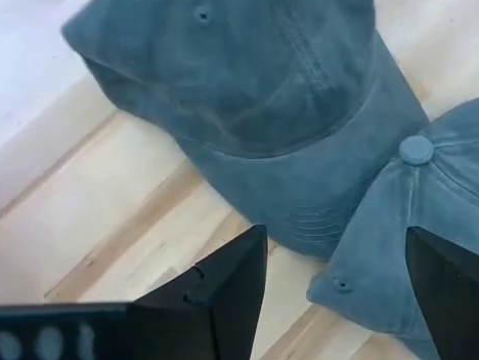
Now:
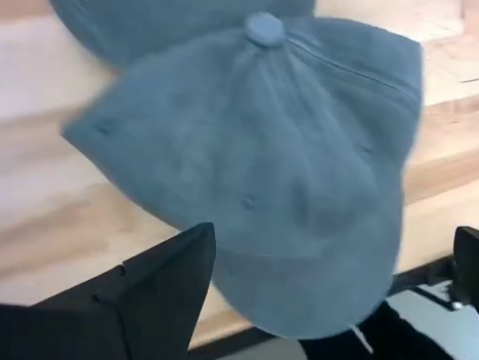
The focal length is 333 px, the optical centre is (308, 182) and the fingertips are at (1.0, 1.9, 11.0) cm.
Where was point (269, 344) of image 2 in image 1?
out of view
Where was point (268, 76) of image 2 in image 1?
[440, 182]
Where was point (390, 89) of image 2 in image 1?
out of view
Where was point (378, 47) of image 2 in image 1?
out of view
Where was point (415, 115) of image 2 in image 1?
out of view
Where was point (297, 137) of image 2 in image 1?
out of view
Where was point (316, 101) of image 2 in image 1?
out of view
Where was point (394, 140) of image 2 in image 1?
out of view
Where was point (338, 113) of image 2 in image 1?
out of view
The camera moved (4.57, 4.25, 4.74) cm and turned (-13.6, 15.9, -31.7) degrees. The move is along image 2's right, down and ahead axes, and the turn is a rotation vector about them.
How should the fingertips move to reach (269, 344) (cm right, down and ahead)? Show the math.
In image 1: out of view, so can't triangulate
Depth ≈ 28.0 cm
Right of the camera = (x - centre x) × depth / focal length = (269 - 308) × 28.0 / 333 = -3.3 cm
Down from the camera = (y - centre y) × depth / focal length = (344 - 182) × 28.0 / 333 = 13.6 cm
Offset = (right, down, depth) - fingertips = (-3.3, 13.6, 28.0) - (1.0, 1.9, 11.0) = (-4.3, 11.7, 17.0) cm
Would the fingertips close on that exact spot? no
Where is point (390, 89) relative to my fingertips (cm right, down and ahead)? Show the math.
In image 1: out of view, so can't triangulate
Depth ≈ 20.8 cm
Right of the camera = (x - centre x) × depth / focal length = (390 - 308) × 20.8 / 333 = 5.1 cm
Down from the camera = (y - centre y) × depth / focal length = (89 - 182) × 20.8 / 333 = -5.8 cm
Offset = (right, down, depth) - fingertips = (5.1, -5.8, 20.8) - (1.0, 1.9, 11.0) = (4.1, -7.7, 9.8) cm
Would the fingertips close on that exact spot? no
